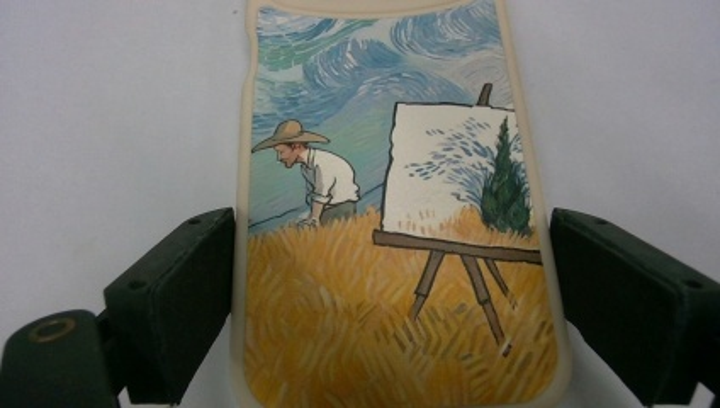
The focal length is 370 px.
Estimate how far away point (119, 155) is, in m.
0.112
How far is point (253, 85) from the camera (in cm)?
9.7
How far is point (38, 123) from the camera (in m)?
0.114
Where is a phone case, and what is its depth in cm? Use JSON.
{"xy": [398, 310], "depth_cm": 7.8}
